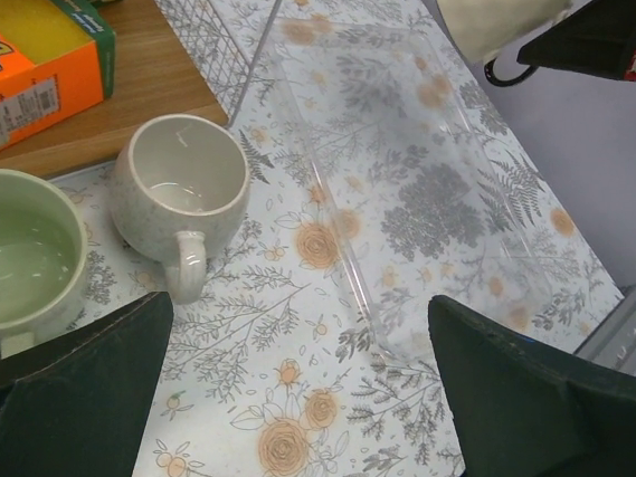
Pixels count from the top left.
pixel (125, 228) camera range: 28.8 centimetres.
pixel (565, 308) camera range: 51.4 centimetres.
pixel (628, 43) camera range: 30.8 centimetres.
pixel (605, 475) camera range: 6.4 centimetres.
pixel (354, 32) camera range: 54.6 centimetres.
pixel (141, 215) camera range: 26.9 centimetres.
